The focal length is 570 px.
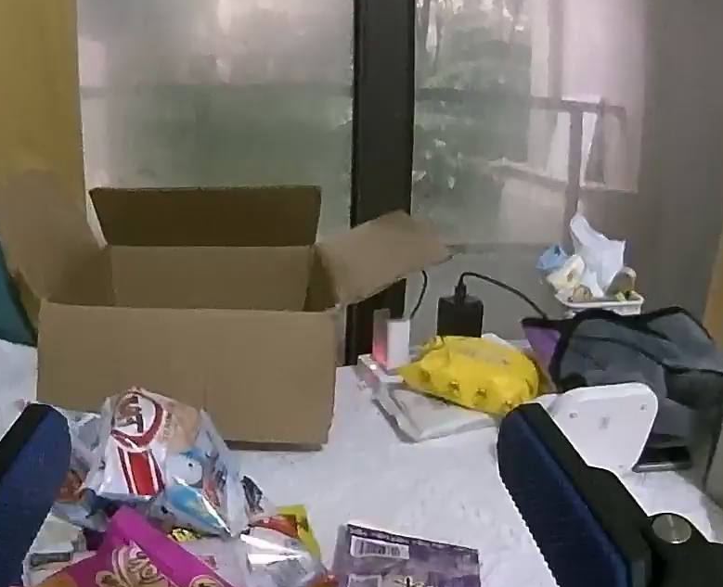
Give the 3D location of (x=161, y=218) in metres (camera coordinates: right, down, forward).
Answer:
(-0.229, -0.086, 0.627)

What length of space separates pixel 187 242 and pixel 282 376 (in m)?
0.28

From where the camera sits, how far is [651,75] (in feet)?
2.13

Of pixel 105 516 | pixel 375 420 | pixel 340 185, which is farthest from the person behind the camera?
pixel 340 185

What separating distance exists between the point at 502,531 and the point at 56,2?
656 millimetres

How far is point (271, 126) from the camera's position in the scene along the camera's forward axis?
0.70 m

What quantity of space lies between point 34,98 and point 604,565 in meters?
0.67

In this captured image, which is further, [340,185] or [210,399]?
[340,185]

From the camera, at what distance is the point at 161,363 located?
0.46 meters

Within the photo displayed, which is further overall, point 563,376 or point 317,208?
point 317,208

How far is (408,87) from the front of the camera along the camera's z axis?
639mm

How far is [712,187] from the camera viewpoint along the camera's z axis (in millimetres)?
719

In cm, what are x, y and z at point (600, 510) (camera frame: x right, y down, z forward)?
(3.8, 3.4, 8.0)

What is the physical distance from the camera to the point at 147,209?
609mm

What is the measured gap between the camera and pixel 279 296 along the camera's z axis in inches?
28.15

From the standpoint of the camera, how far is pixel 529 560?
364 millimetres

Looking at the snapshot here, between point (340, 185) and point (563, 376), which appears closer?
point (563, 376)

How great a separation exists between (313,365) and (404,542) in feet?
0.57

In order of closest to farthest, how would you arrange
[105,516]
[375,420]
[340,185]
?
[105,516]
[375,420]
[340,185]

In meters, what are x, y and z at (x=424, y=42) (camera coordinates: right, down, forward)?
(0.082, -0.298, 0.635)

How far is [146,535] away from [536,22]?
666 mm

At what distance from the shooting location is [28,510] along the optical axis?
82 millimetres

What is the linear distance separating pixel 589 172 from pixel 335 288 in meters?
0.40
